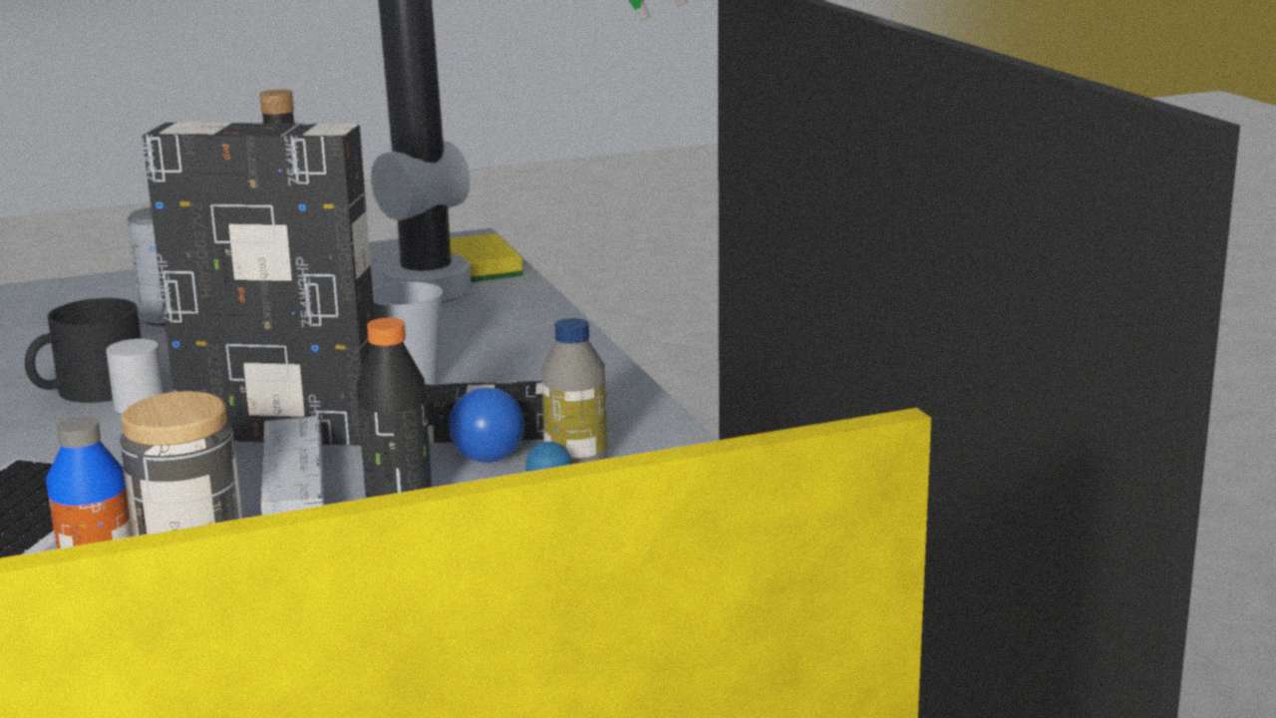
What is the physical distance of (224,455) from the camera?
4.224 feet

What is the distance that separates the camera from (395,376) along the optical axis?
1.352 metres

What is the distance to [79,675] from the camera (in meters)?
1.021

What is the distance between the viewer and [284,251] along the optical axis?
4.882 ft

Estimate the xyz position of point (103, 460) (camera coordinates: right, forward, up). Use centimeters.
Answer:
(-39.8, 125.7, -7.5)

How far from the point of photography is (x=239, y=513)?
4.332 feet

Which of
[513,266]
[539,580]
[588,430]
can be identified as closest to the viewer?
[539,580]

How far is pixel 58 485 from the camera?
4.092 ft

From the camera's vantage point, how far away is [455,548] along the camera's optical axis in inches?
42.59

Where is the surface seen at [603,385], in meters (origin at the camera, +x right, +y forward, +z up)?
(-0.030, 1.470, -0.023)

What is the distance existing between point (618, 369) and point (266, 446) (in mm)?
406

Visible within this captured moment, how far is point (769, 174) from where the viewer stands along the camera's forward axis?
216.2cm

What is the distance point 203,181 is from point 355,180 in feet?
0.430

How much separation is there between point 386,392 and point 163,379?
0.461 metres

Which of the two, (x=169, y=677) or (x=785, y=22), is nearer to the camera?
(x=169, y=677)

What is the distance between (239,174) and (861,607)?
66.1cm

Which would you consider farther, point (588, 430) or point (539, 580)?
point (588, 430)

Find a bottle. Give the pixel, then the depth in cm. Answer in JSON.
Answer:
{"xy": [86, 488], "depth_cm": 124.5}

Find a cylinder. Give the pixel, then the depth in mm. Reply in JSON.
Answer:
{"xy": [134, 372], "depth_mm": 1615}
